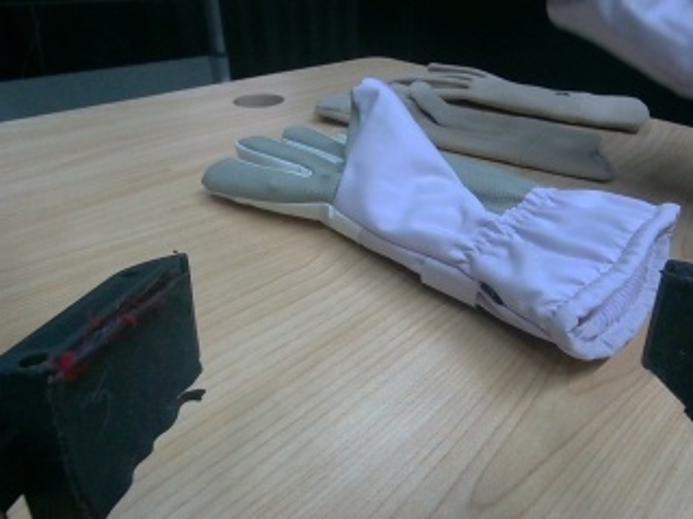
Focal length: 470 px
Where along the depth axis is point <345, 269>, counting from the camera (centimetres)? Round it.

23 cm.

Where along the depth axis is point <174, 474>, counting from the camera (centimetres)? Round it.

14 cm.

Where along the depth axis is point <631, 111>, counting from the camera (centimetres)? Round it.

40 cm.

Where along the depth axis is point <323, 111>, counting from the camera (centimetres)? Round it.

40 cm.

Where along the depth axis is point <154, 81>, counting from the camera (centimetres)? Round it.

113 cm.

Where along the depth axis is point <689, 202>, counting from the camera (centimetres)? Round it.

28 cm.

